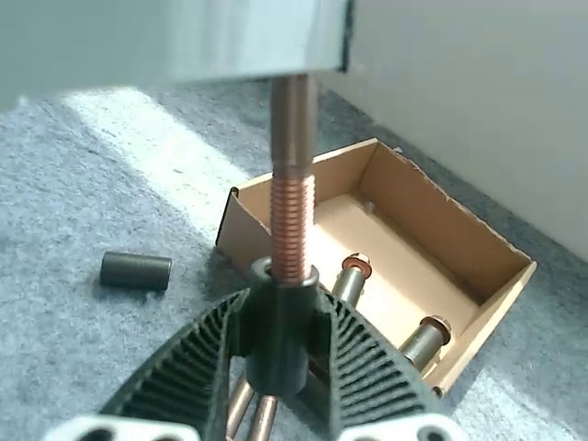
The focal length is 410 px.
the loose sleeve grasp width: 2 cm
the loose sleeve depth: 22 cm
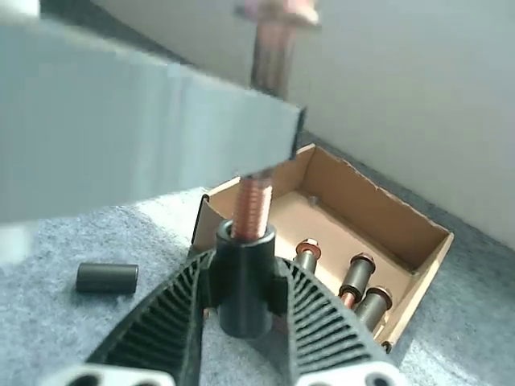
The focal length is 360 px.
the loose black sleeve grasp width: 2 cm
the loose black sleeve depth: 22 cm
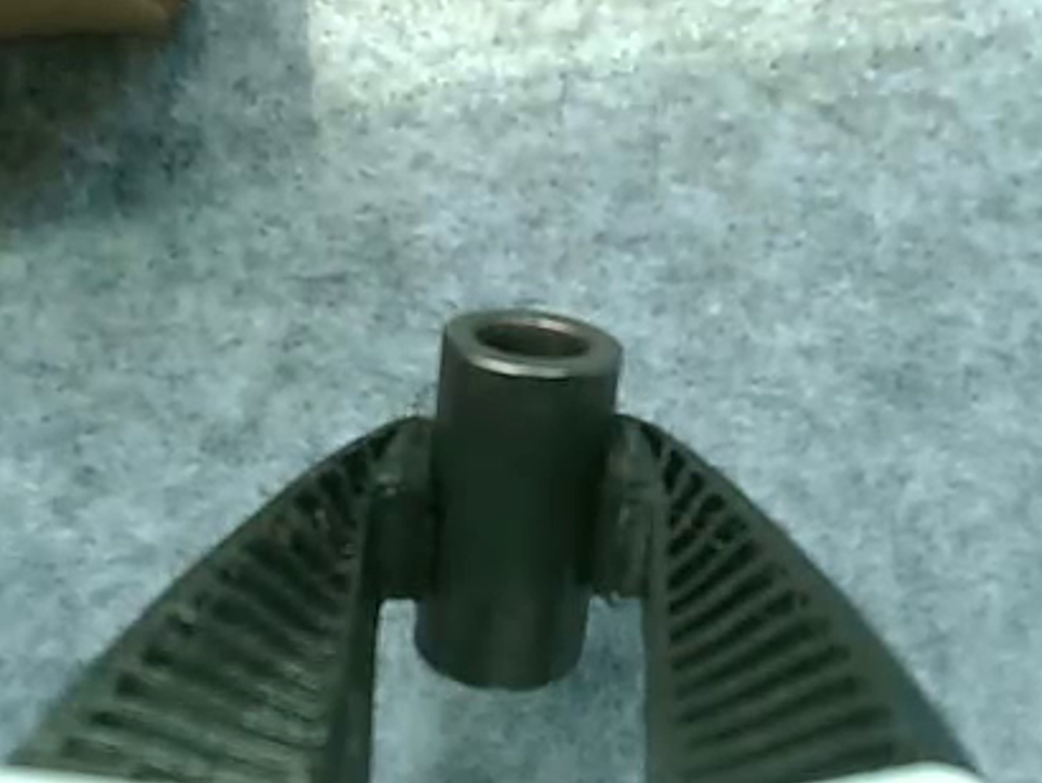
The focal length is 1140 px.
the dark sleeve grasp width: 2 cm
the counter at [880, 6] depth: 15 cm
